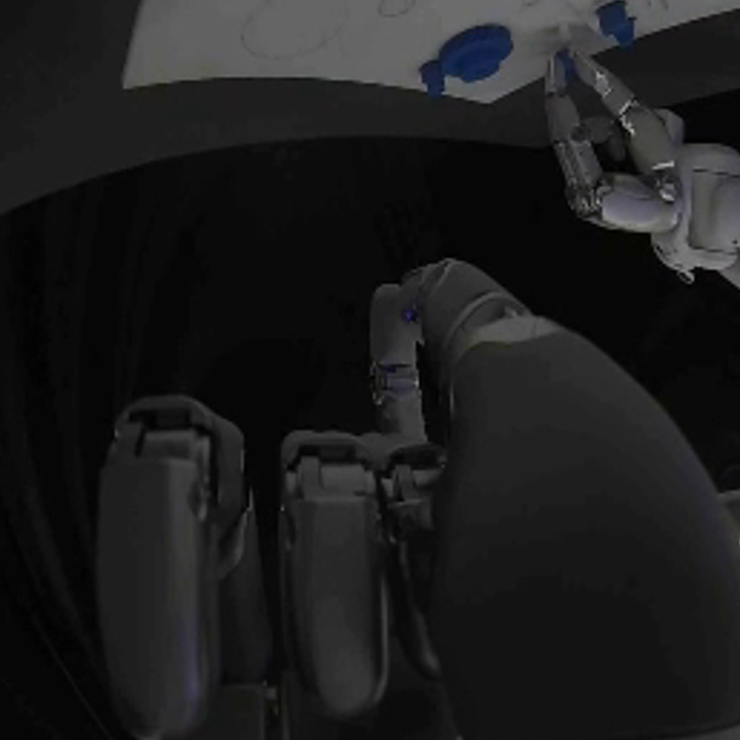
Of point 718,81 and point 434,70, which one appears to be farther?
point 718,81

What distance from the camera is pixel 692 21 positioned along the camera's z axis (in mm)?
220

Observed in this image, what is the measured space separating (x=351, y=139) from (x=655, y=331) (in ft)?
3.429

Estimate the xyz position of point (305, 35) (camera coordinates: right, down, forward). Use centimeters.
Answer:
(-5.0, -16.5, 21.2)

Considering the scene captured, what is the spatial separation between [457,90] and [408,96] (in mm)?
55

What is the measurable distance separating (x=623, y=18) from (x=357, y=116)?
0.842 ft

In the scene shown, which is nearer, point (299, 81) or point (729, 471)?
point (299, 81)

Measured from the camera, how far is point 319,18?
0.652 ft

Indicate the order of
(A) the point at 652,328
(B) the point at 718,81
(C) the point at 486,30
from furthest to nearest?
1. (A) the point at 652,328
2. (B) the point at 718,81
3. (C) the point at 486,30

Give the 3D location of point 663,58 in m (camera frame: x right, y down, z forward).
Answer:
(0.331, -0.319, 0.316)

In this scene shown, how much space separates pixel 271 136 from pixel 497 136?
41.9 centimetres

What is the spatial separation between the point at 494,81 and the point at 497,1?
15.3 centimetres

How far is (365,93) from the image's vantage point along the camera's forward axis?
0.319 metres

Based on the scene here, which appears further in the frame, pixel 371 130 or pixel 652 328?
pixel 652 328

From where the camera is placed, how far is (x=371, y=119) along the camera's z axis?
0.385 m

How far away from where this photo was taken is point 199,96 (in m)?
0.234

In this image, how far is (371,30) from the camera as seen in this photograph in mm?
224

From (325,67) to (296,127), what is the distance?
96 millimetres

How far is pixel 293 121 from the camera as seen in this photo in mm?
333

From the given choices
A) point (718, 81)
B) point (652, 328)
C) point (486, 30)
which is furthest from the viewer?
point (652, 328)

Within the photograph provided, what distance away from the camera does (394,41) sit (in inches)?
9.61

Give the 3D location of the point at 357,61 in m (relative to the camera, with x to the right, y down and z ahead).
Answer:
(-0.019, -0.185, 0.261)

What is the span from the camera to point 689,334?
35.72 inches
